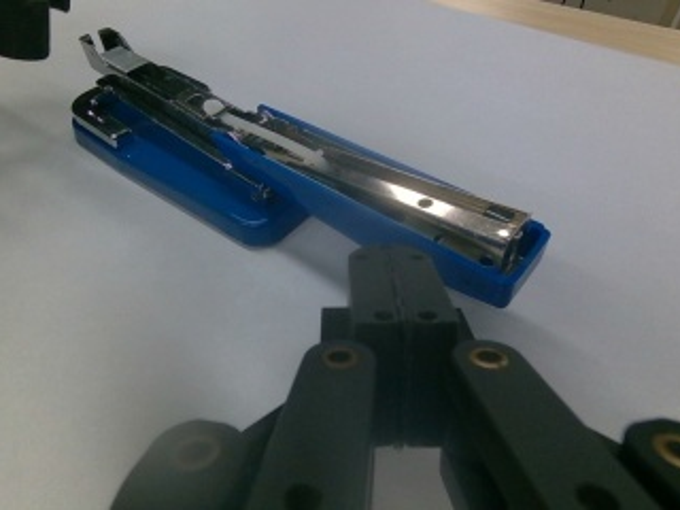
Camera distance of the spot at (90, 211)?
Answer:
7.3 in
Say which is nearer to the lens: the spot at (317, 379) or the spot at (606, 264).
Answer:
the spot at (317, 379)
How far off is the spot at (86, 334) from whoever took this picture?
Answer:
5.8 in
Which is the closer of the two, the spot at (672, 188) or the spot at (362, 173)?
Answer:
the spot at (362, 173)
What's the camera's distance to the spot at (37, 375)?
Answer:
5.5 in
